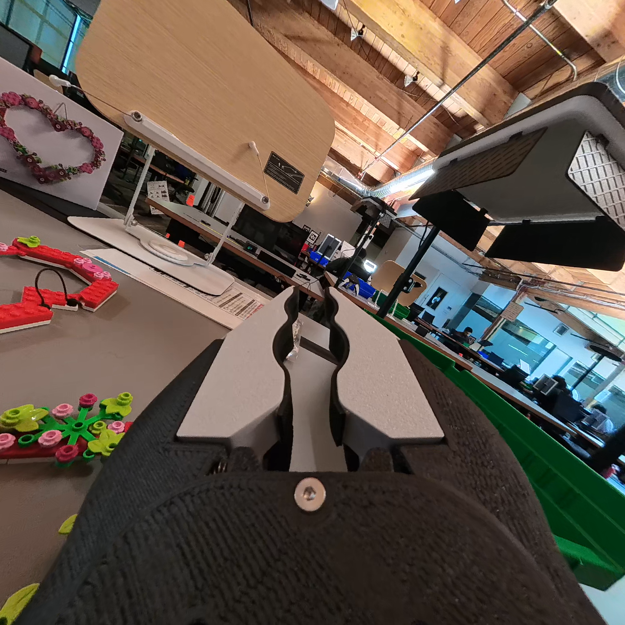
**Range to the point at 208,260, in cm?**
50.0 centimetres.

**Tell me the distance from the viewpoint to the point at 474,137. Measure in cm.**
41.2 centimetres.

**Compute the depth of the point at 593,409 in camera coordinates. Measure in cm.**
433.8 centimetres.

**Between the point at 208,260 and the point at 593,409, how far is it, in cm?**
642.0 centimetres.

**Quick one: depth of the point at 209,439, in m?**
0.064 metres.

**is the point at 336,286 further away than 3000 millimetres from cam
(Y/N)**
N.

